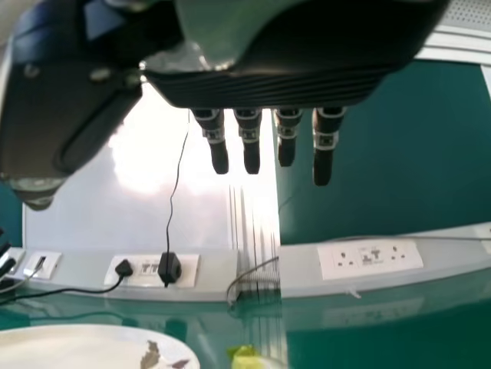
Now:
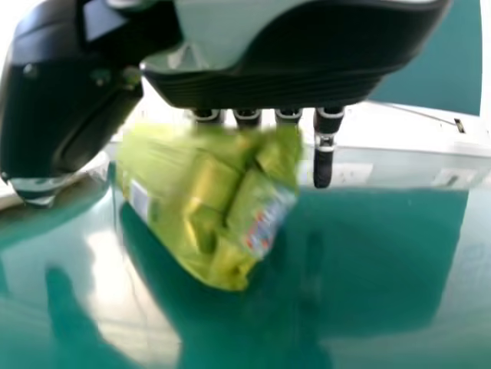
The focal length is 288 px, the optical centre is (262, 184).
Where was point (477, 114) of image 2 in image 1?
out of view
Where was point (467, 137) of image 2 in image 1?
out of view
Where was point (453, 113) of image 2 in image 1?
[488, 225]
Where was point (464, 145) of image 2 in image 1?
out of view
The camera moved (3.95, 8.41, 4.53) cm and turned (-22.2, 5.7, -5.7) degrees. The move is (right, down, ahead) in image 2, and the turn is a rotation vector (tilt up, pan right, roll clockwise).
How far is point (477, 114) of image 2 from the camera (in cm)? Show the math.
Match in image 1: out of view, so can't triangulate
Estimated depth ≈ 60.9 cm
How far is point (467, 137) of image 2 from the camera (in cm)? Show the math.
Match in image 1: out of view, so can't triangulate
Estimated depth ≈ 54.9 cm
